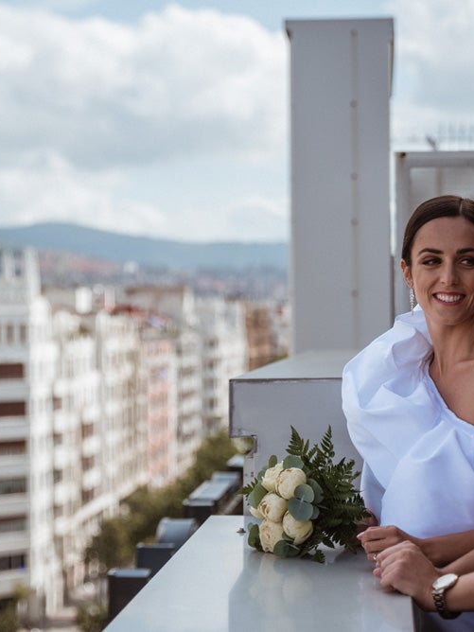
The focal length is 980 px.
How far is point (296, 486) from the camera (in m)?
2.180
